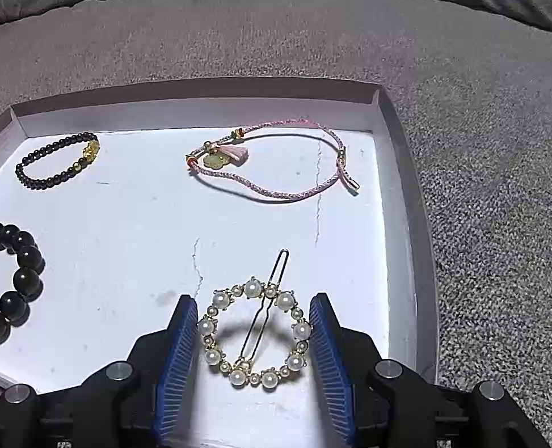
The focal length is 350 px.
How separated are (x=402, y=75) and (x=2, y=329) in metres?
0.334

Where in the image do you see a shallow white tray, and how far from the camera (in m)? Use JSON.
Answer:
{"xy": [401, 211], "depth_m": 0.144}

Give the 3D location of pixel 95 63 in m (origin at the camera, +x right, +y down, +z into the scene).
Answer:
(-0.200, -0.181, 0.325)

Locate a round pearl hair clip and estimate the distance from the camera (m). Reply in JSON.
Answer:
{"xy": [255, 333], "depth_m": 0.130}

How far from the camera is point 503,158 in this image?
197mm

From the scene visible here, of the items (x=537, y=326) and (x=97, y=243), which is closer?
(x=537, y=326)

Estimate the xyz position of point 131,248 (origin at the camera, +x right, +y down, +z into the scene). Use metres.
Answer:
(-0.071, 0.012, 0.162)

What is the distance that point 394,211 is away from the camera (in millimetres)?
153

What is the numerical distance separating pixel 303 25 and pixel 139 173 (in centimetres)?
27.3

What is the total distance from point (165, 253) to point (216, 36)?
0.932ft

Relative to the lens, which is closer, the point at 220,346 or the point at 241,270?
the point at 220,346

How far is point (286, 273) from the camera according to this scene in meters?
0.149

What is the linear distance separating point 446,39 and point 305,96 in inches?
10.65

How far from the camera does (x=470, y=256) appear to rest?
151 millimetres

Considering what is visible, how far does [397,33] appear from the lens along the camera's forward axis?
337mm

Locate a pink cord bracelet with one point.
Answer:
[271,165]

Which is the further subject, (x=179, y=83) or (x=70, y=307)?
(x=179, y=83)

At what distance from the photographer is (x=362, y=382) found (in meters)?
0.074

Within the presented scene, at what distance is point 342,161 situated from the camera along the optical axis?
0.190m

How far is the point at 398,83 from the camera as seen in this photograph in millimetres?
260
